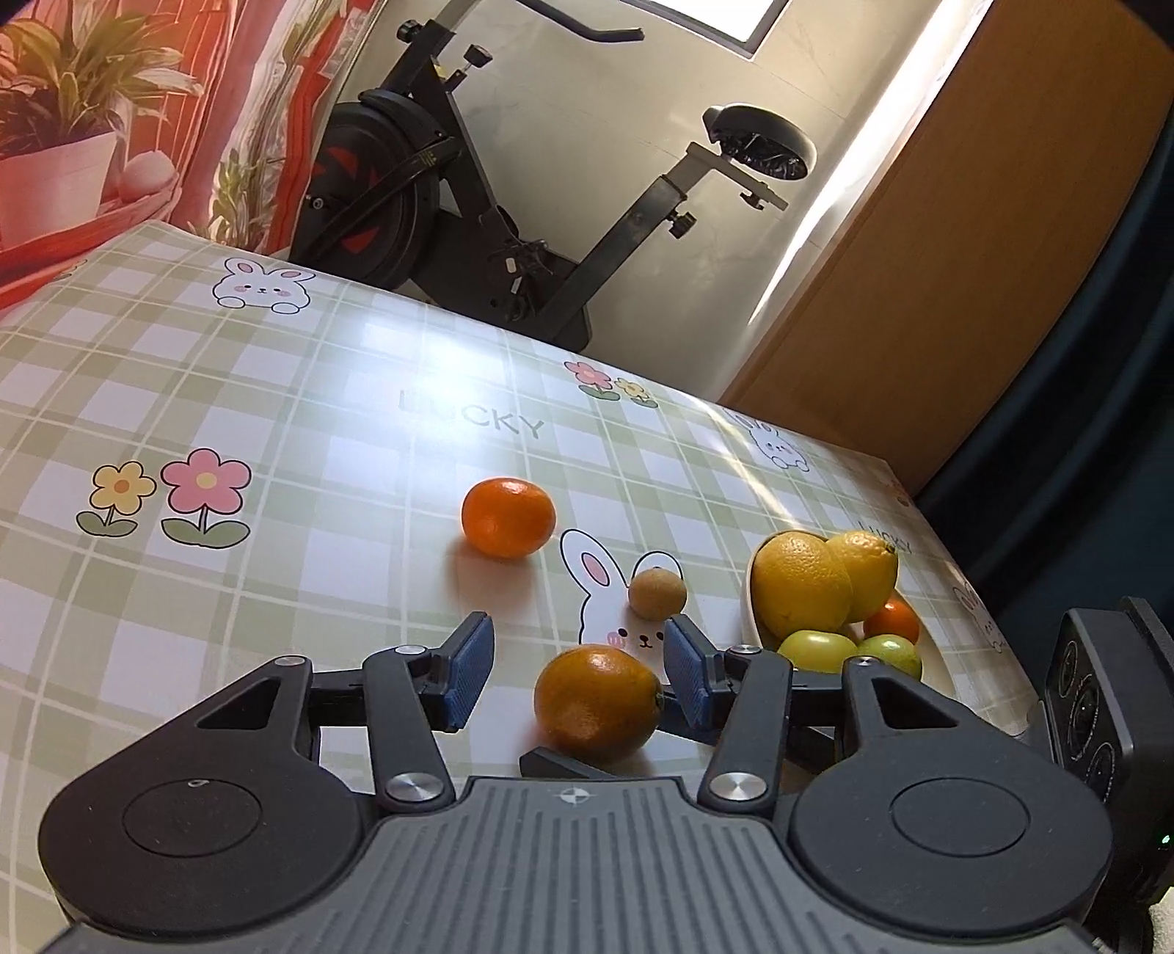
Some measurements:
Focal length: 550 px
Operator: Jaw opening for the small orange @ (507,514)? [millimeters]
Robot: 40
